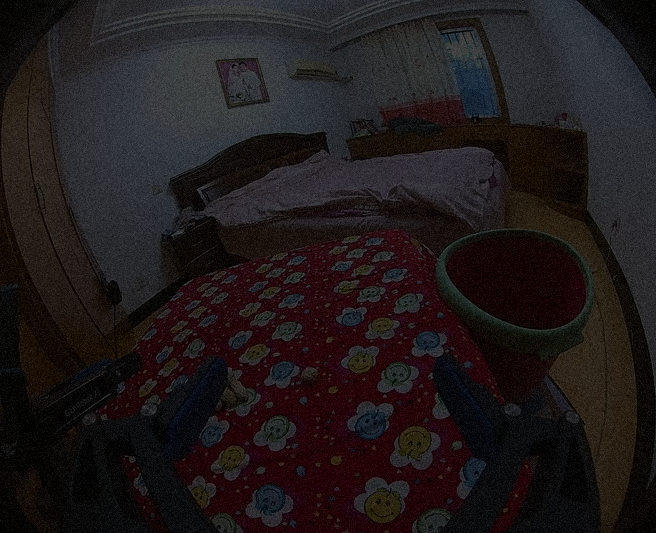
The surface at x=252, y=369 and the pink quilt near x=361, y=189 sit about 37 inches from each other.
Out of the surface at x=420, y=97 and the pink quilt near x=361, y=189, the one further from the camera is the surface at x=420, y=97.
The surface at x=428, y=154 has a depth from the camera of 75 inches.
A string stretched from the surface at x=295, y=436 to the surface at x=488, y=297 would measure 16 inches.
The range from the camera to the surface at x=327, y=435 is 7 inches.
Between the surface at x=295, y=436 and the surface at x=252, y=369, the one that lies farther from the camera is the surface at x=252, y=369.
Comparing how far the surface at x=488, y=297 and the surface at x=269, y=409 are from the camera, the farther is the surface at x=488, y=297.
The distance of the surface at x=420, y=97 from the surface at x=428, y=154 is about 60 inches.
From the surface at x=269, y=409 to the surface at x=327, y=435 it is 3 inches.
